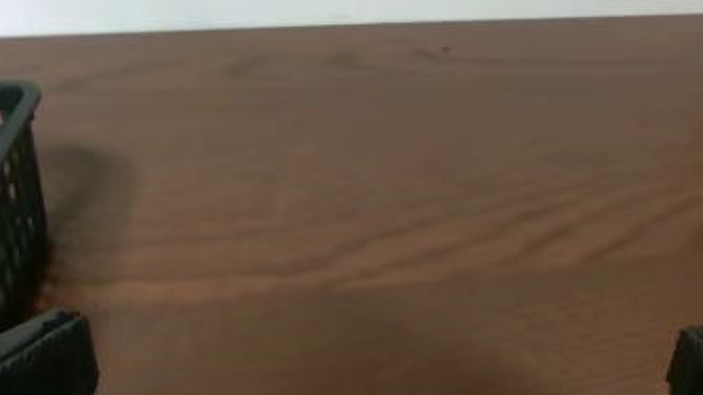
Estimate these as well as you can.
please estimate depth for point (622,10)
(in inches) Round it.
Roughly 26 inches.

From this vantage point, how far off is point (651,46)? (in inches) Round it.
Roughly 23 inches.

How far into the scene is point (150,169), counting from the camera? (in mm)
Roughly 407 millimeters.

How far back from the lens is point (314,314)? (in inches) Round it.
Roughly 12 inches.

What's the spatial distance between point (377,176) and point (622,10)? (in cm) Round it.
Roughly 42 centimeters.

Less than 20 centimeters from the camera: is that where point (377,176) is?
No.

